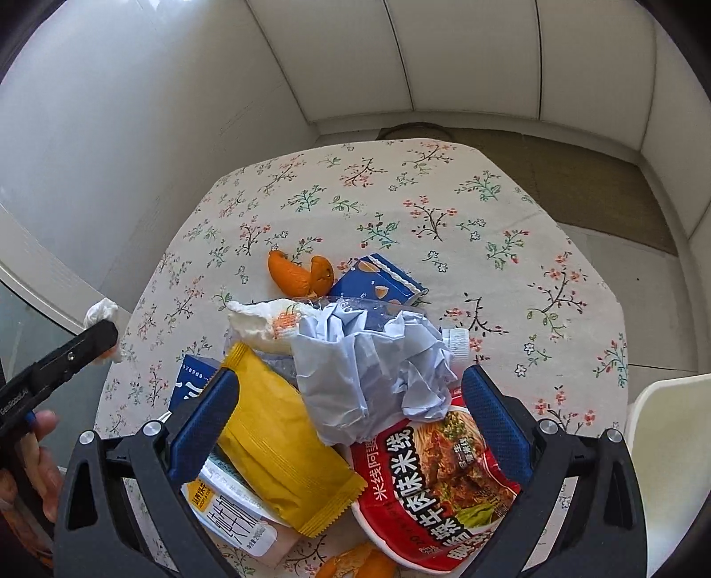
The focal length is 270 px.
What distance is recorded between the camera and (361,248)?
0.810 ft

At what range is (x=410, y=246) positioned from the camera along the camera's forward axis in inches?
9.25

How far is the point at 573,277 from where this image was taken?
176 millimetres

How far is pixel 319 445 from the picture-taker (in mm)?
130

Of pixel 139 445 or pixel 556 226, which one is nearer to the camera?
pixel 139 445

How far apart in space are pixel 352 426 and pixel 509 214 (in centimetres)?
23.2

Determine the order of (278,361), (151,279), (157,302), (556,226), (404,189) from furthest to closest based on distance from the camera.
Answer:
(151,279) → (157,302) → (404,189) → (556,226) → (278,361)

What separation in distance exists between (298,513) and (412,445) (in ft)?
0.253

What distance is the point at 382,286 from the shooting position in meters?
0.209

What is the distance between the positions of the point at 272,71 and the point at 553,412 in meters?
1.017

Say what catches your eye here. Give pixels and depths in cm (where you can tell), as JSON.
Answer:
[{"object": "blue box", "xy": [377, 279], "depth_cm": 21.2}, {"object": "milk carton", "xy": [239, 511], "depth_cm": 12.6}, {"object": "yellow packet", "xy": [280, 444], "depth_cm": 13.3}, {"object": "crumpled pale blue paper", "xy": [369, 373]}, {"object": "white bin", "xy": [667, 444]}, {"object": "red noodle bag", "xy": [441, 481], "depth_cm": 10.5}]

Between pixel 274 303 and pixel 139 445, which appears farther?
pixel 274 303

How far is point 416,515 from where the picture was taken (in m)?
0.102

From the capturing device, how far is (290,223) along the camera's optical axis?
28.9cm

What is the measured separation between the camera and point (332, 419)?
11.2 centimetres

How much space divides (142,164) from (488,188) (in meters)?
0.623

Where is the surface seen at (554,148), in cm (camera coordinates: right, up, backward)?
(62.9, 44.8, -57.6)

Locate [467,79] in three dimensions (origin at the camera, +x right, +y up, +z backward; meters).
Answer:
(0.328, 0.601, -0.537)
